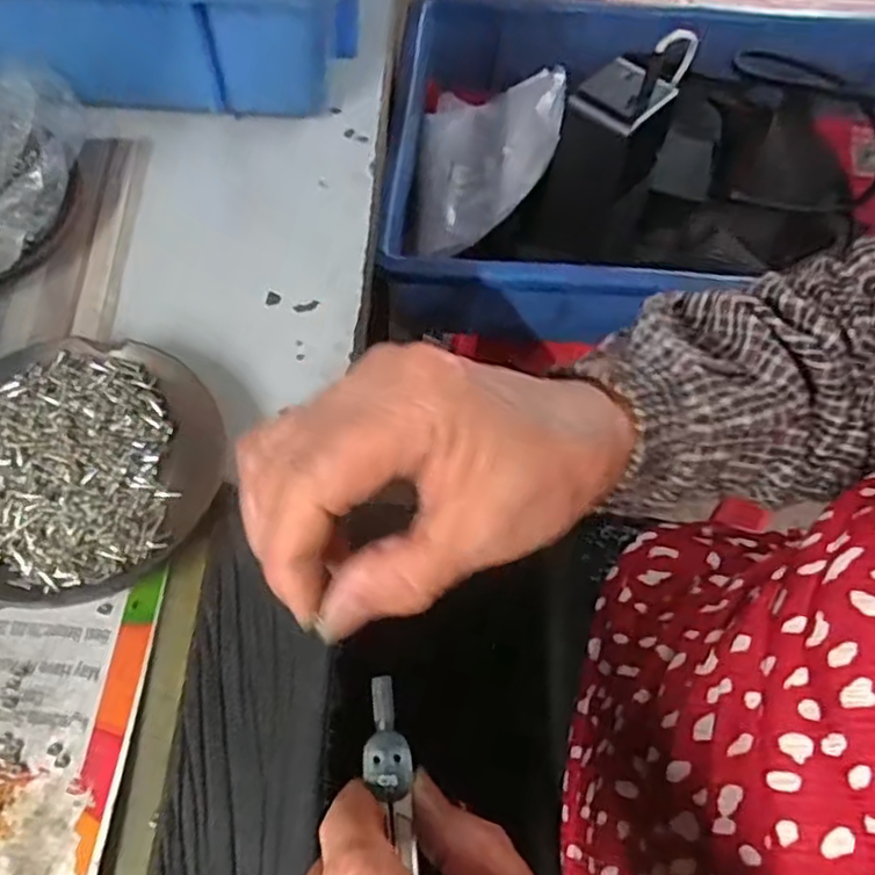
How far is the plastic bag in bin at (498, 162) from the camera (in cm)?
54.2
